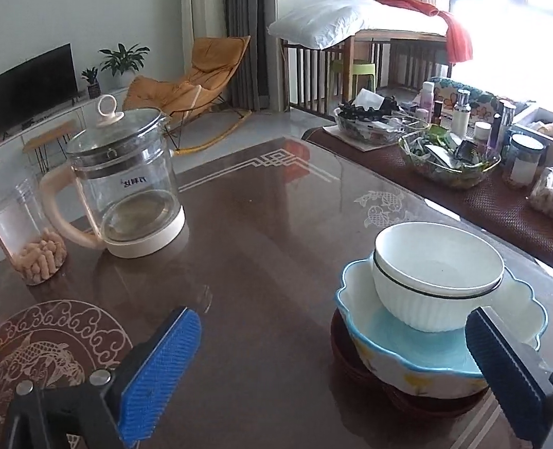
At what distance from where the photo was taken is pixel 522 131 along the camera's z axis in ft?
2.09

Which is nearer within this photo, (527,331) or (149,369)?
(149,369)

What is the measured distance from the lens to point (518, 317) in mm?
200

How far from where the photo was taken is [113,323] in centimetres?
34.8

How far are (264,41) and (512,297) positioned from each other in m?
2.56

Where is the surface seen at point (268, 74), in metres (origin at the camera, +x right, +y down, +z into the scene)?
(-0.099, -1.223, 2.405)

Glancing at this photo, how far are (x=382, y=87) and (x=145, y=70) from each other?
236.5 cm

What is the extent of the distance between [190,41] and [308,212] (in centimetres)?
256.5

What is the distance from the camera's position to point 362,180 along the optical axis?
0.55 metres

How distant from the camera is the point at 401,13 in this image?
1.69m

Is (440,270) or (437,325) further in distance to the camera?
(440,270)

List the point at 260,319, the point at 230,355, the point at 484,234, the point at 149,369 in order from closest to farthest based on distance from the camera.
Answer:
the point at 149,369
the point at 230,355
the point at 260,319
the point at 484,234

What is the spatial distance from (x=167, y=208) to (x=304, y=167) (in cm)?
28.2

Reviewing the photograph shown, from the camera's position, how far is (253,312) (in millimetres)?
350

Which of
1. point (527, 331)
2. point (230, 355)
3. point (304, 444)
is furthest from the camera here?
point (230, 355)

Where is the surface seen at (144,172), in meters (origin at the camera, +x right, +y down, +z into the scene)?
(-0.181, -0.068, 0.400)

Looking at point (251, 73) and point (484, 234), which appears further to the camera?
point (251, 73)

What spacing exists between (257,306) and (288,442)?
0.16 m

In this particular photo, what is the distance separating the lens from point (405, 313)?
0.22 meters

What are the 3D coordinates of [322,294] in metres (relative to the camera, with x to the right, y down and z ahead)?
(0.052, 0.082, 0.361)

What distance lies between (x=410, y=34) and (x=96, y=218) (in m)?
2.32

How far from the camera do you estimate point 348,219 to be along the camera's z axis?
46.8 centimetres

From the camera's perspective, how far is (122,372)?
7.5 centimetres
